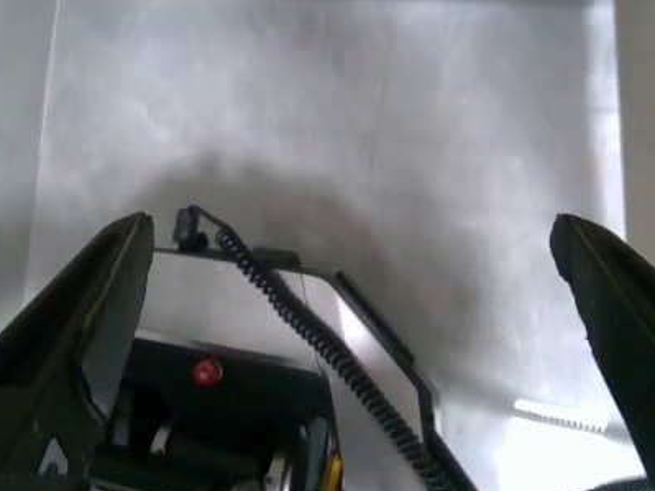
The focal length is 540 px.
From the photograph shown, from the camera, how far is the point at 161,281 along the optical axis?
563mm

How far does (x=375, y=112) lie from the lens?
2.466 ft

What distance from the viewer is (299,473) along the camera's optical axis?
528 millimetres

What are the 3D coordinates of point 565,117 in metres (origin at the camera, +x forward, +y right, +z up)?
(0.693, 0.306, 0.165)

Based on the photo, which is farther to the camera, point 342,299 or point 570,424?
point 570,424

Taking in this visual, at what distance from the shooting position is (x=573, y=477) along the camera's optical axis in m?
0.71

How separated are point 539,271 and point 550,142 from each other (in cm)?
16.9

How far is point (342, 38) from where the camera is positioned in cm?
75.9

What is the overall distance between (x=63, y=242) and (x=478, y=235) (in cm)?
65.3

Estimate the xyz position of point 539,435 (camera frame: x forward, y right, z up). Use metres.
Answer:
(0.716, 0.280, -0.252)

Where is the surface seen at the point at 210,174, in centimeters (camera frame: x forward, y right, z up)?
(81.2, -17.6, 10.7)

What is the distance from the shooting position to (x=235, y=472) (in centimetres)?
52.9

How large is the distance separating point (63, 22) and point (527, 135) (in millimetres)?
735

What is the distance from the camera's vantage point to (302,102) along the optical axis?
0.78 m

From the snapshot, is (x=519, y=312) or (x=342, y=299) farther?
(x=519, y=312)

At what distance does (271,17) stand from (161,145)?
0.26 meters

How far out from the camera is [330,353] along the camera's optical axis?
0.50 m

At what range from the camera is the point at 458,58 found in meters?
0.72

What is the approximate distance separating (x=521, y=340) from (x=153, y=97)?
25.40 inches

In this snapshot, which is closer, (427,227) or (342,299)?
(342,299)

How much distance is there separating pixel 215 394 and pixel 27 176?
21.64 inches
